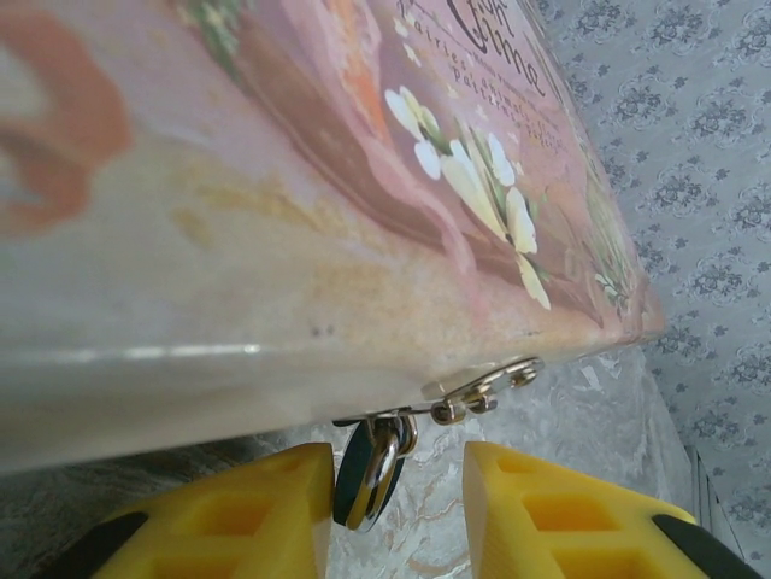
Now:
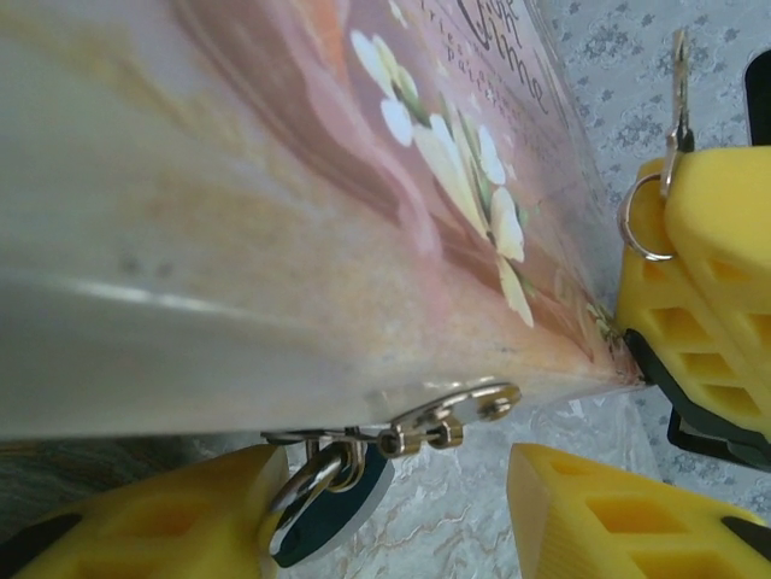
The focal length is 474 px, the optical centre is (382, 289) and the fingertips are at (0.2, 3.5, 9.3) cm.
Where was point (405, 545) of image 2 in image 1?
[442, 517]
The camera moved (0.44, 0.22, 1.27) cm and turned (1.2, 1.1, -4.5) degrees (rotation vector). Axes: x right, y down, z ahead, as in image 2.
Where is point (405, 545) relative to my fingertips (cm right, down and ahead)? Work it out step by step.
Match in image 1: (442, 517)
Lens distortion: small, but there's too little parallax to triangulate reliably
Depth ~ 15.5 cm
Right of the camera = (x - centre x) * depth / focal length = (405 - 382) * 15.5 / 474 = 0.8 cm
Down from the camera = (y - centre y) * depth / focal length = (545 - 289) * 15.5 / 474 = 8.4 cm
From the fingertips = (right, down, depth) - fingertips = (0.8, 8.4, 15.5) - (0.2, 3.5, 9.3) = (0.6, 4.9, 6.2) cm
Is that point where the fingertips would close? no
